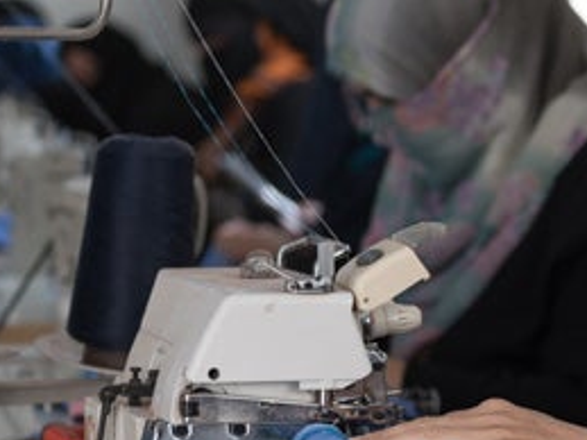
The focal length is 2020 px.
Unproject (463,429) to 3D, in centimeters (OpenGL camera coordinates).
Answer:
(13, -17, -159)

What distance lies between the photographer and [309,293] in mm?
1668

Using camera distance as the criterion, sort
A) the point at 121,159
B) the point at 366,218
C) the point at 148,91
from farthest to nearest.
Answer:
1. the point at 148,91
2. the point at 366,218
3. the point at 121,159

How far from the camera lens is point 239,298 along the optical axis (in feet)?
5.40

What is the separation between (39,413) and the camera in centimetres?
302

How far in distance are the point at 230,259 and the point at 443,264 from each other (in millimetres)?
899

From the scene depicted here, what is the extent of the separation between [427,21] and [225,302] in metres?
1.52

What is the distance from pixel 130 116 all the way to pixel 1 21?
2056mm

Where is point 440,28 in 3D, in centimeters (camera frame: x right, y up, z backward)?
(23, 29, -308)

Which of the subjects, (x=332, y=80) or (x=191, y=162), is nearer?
(x=191, y=162)

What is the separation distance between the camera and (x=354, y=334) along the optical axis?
5.51 ft

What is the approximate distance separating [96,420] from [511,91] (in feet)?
4.18

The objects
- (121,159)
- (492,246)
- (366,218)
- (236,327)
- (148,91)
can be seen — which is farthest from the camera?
(148,91)

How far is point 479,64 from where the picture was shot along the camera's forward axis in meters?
3.02

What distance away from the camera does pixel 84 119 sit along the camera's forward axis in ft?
23.0

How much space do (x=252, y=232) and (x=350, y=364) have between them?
2293mm

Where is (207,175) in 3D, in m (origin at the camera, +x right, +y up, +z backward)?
(-0.20, 0.11, -4.82)

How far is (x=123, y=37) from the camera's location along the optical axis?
7.05 meters

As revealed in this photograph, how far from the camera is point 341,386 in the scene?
1.69 metres

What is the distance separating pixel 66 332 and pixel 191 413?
891mm

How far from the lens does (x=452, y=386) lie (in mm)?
2821

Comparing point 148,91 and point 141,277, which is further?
point 148,91

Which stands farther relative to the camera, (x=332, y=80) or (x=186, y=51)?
(x=186, y=51)
